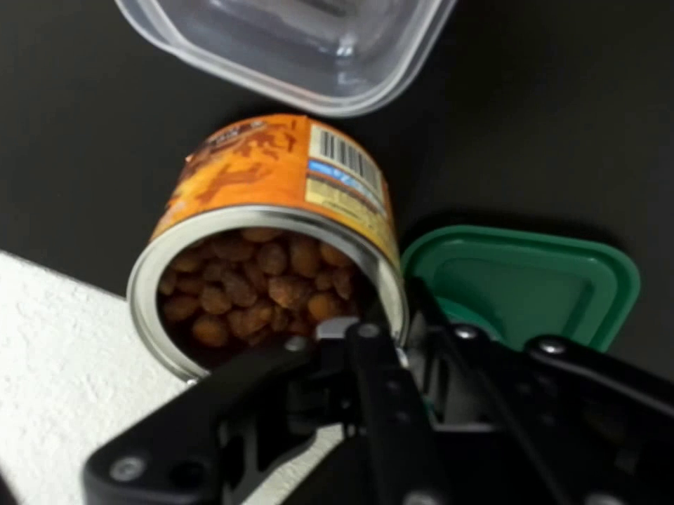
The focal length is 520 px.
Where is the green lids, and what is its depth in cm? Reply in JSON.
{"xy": [523, 280], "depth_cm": 21.1}
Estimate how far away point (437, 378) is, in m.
0.132
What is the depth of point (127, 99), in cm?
19.9
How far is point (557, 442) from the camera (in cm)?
8.3
